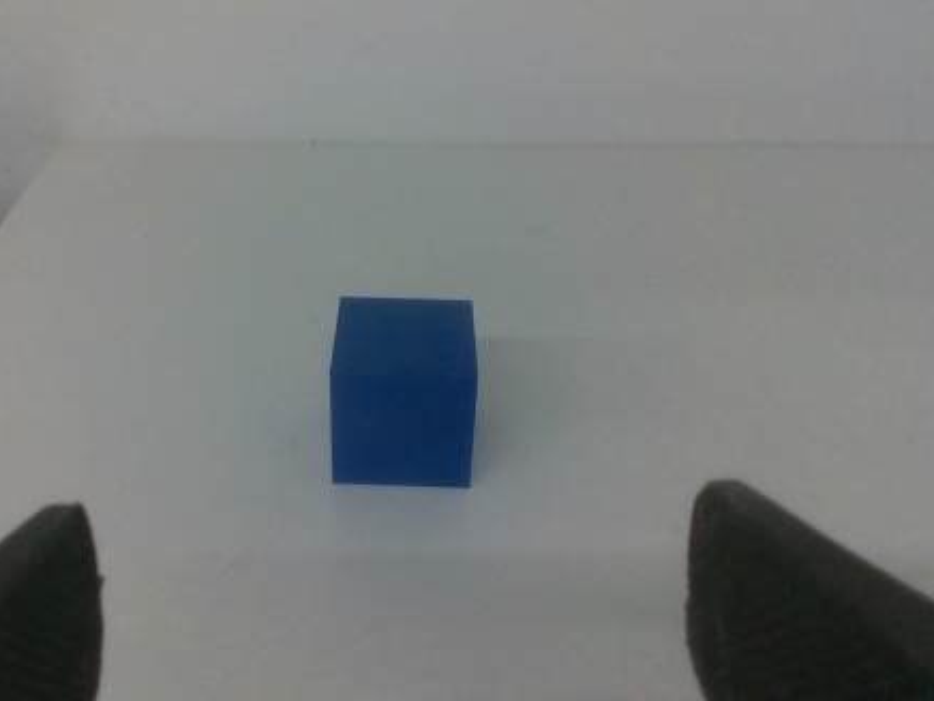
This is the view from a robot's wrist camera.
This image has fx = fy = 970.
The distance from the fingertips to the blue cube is twenty-two centimetres.
